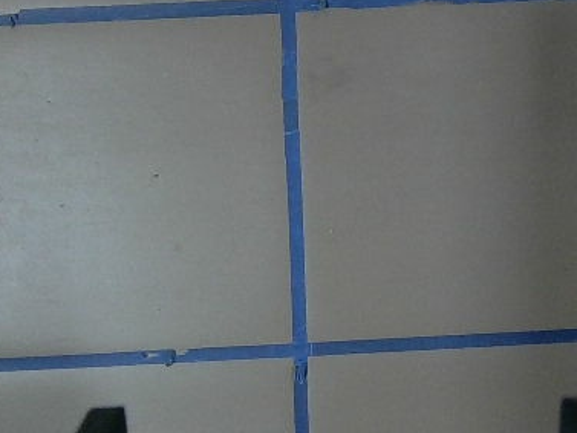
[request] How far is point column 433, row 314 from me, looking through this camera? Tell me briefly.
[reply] 512 mm from the camera.
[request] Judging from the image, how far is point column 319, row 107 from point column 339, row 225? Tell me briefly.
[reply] I get 84 mm.
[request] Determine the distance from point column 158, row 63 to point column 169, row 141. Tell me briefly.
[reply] 53 mm or so.
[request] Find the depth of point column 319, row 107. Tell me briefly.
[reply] I'd estimate 476 mm.
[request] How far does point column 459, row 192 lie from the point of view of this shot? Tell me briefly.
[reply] The camera is 492 mm from point column 459, row 192.
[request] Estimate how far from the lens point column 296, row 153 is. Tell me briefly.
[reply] I'd estimate 483 mm.
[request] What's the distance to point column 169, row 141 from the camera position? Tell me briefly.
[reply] Its depth is about 479 mm.
